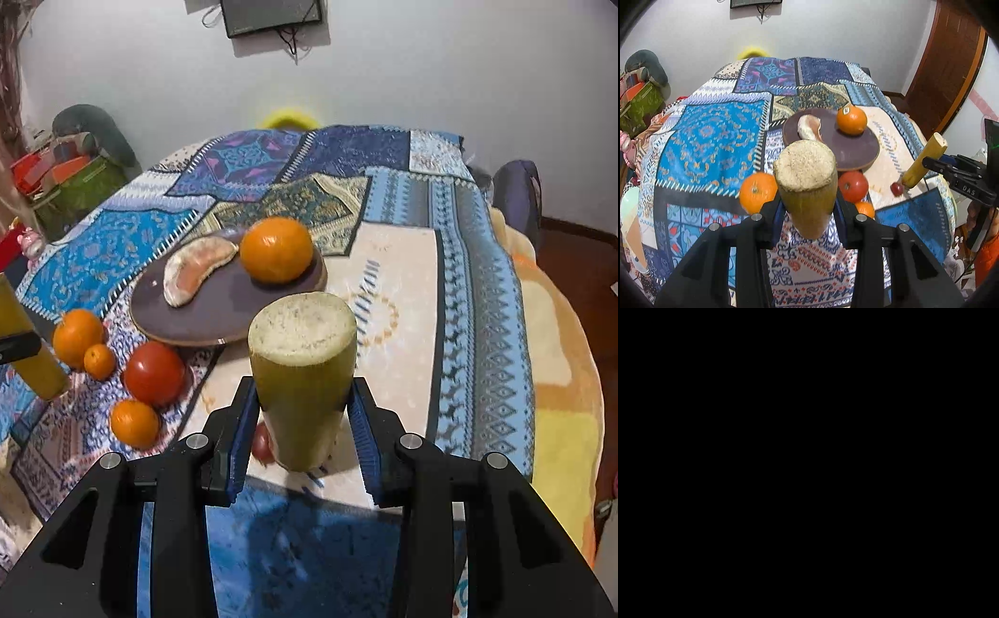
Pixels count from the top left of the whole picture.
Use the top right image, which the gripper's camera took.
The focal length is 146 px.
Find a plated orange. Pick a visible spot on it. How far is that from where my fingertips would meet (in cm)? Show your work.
Where the fingertips would meet: pixel (809, 190), depth ≈ 13.1 cm
Plated orange: pixel (851, 120), depth ≈ 27.6 cm
Ahead = object depth − fingertip depth = 27.6 − 13.1 = 14.5 cm
Right of the fingertips ≈ 8.2 cm
Down from the fingertips ≈ -9.9 cm
Distance = √(ahead² + right² + down²) = √(14.5² + 8.2² + (-9.9)²) = 19.4 cm
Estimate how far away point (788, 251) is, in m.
0.157
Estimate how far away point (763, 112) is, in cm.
32.4
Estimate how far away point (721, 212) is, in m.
0.166
